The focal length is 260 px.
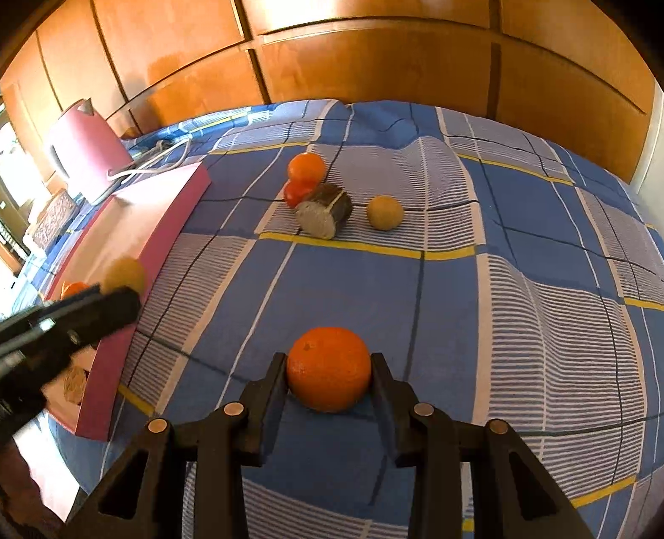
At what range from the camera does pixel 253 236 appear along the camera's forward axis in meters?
0.205

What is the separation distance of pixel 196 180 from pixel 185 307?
6.15 inches

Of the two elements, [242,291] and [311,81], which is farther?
[311,81]

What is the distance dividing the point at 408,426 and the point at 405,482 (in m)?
0.050

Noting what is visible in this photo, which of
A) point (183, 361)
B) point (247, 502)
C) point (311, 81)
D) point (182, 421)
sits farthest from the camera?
point (311, 81)

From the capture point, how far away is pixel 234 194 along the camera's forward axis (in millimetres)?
251

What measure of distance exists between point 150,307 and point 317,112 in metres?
0.320

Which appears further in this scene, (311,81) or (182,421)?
(311,81)

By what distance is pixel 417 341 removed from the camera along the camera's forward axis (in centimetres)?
13.1

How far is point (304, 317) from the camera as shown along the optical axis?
0.151 metres

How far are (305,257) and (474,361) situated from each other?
0.128m

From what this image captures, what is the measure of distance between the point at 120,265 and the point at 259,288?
3.68 inches

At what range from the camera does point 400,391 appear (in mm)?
87

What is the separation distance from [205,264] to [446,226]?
18.8 centimetres

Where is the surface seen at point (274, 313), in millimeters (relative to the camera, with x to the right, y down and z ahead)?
(-35, 27, 155)

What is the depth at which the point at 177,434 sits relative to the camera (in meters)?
0.061

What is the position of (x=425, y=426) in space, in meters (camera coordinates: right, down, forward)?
(0.029, 0.047, 0.065)

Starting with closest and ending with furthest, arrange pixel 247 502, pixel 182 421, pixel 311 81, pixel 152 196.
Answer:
pixel 247 502 → pixel 182 421 → pixel 152 196 → pixel 311 81

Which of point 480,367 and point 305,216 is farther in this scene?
point 305,216

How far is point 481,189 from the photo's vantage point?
0.673 ft

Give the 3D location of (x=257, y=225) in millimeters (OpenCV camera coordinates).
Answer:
(-63, -38, 213)

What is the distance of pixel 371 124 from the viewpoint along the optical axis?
29.9cm

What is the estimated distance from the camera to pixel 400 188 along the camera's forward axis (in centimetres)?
21.8
